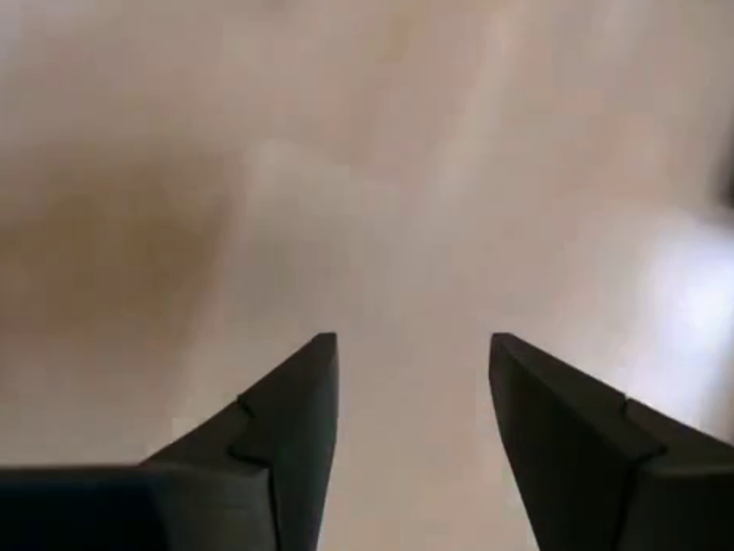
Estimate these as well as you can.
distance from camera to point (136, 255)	0.111 metres
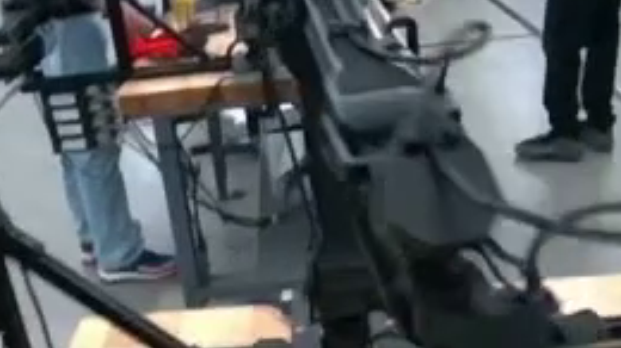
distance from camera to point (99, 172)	2.364 metres
